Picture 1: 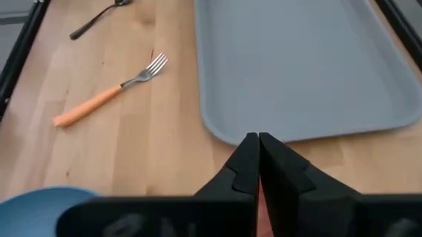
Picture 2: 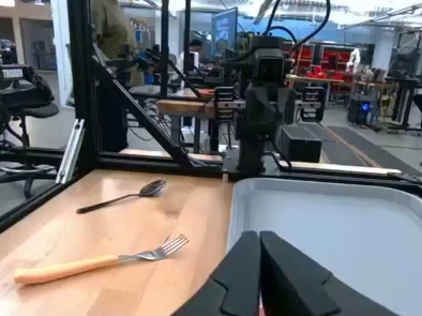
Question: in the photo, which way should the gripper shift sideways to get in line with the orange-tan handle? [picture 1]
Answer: Left

